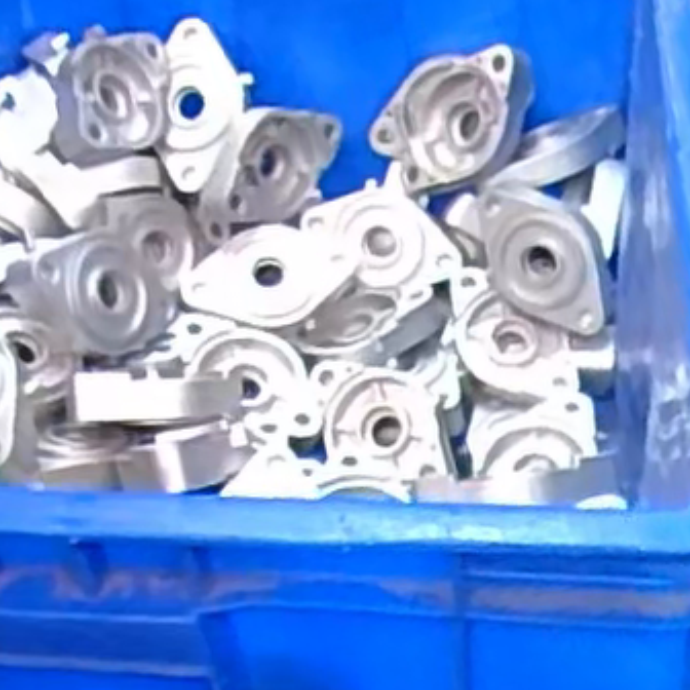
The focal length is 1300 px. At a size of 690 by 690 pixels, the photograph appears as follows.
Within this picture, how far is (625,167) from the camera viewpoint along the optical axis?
79.2 centimetres

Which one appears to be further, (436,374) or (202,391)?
(436,374)

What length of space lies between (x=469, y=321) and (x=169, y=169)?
0.200m

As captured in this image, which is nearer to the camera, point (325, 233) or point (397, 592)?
point (397, 592)

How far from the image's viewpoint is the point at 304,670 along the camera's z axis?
40.0 centimetres

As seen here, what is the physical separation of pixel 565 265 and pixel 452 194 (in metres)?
0.085

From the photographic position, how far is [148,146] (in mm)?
773

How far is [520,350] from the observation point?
0.786 meters

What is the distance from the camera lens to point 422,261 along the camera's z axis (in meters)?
0.796

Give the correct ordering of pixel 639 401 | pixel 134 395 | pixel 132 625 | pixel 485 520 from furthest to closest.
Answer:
pixel 639 401, pixel 134 395, pixel 132 625, pixel 485 520

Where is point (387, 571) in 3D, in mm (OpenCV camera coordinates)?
(12, 65, 368)

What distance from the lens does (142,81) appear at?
77.7cm

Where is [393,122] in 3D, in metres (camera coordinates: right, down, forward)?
(0.030, -0.135, 0.802)

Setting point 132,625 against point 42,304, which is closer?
point 132,625

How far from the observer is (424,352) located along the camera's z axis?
2.513ft

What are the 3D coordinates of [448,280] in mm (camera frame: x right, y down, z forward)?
(63, -39, 793)

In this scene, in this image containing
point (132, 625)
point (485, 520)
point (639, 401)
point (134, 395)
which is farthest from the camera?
point (639, 401)

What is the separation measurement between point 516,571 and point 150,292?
0.426 m

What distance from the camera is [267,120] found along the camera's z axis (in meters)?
0.782

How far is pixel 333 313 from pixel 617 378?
6.87 inches

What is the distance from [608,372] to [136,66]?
0.329m

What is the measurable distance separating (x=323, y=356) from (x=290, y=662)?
36.9 centimetres

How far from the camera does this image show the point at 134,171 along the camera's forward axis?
2.503ft
